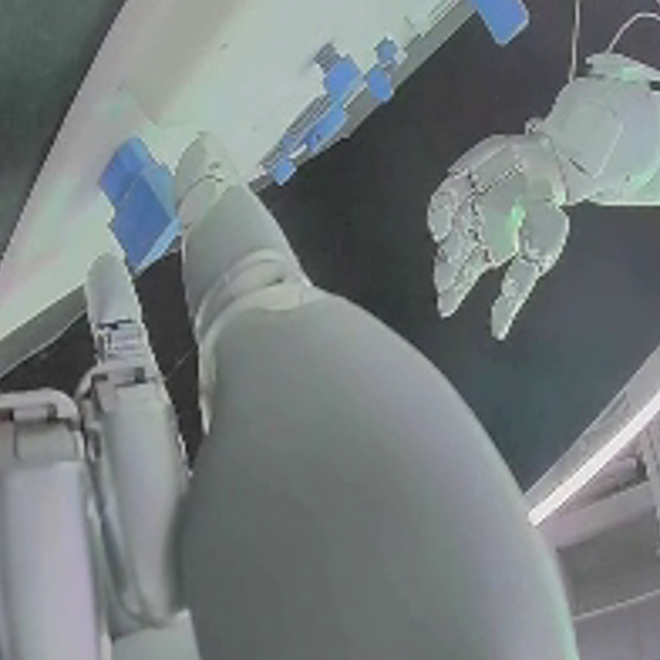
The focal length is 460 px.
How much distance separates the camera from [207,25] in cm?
8.3

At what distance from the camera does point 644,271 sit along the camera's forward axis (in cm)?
129.0

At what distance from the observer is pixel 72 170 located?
10.4 cm

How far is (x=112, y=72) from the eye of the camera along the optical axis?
8.7 cm

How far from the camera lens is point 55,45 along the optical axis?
71 millimetres

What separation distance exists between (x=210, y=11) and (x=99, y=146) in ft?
0.16

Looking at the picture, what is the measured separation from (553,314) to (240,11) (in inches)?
54.84

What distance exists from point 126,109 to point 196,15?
1.28 inches

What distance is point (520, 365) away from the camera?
4.377 ft

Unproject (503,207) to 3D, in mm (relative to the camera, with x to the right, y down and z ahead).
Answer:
(151, -84, 378)

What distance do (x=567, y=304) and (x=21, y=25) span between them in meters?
1.45

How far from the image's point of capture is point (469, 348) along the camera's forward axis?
1292mm

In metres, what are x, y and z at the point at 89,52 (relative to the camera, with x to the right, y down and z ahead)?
(-0.051, -0.050, 0.083)

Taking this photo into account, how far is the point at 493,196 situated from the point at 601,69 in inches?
5.51

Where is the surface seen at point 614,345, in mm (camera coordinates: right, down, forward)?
(929, 33, 1346)

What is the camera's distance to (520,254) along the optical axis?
0.37 metres

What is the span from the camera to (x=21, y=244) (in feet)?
0.38
